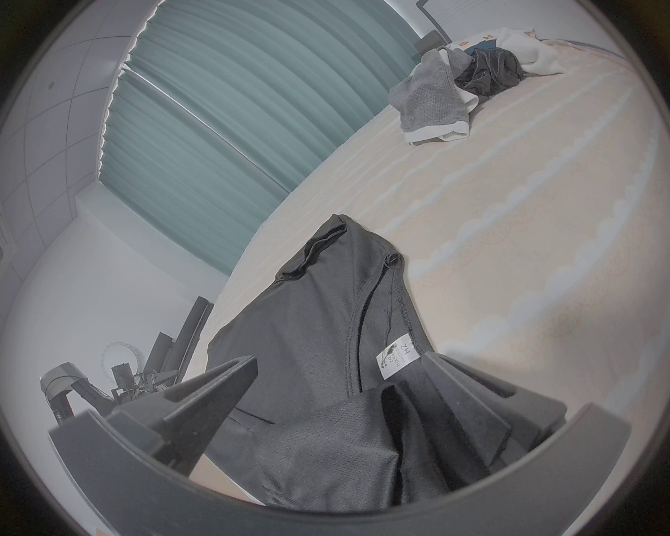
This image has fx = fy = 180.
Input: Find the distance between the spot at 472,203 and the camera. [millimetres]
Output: 138 millimetres
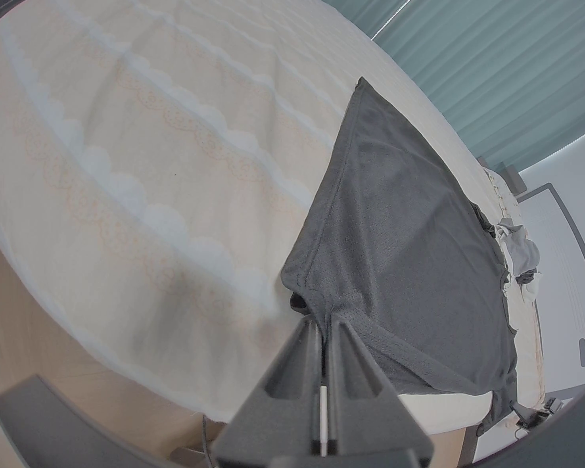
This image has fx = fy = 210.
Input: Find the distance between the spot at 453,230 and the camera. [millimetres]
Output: 268 millimetres
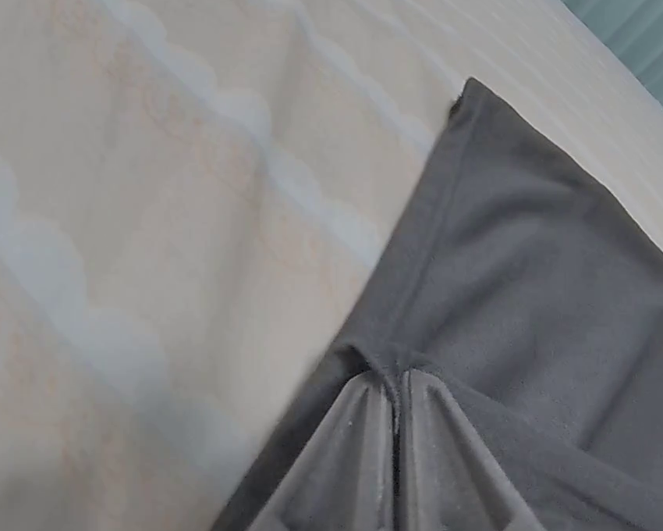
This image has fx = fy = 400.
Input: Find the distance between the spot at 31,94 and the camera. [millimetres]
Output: 100 millimetres
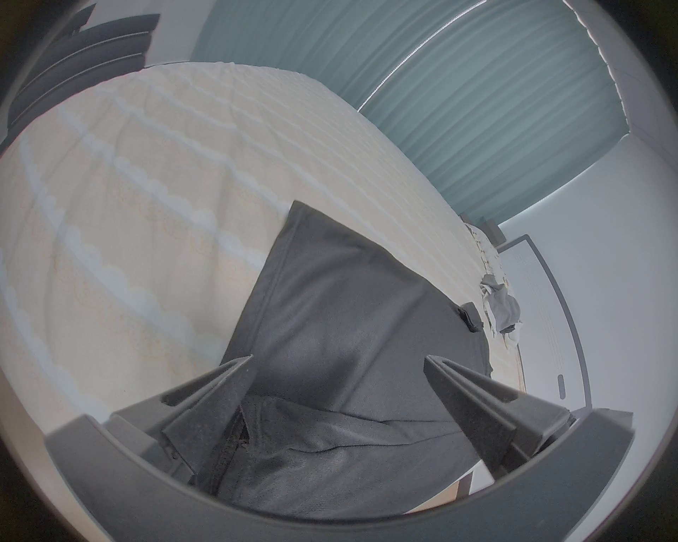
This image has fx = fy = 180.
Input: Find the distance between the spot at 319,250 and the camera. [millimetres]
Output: 187 millimetres
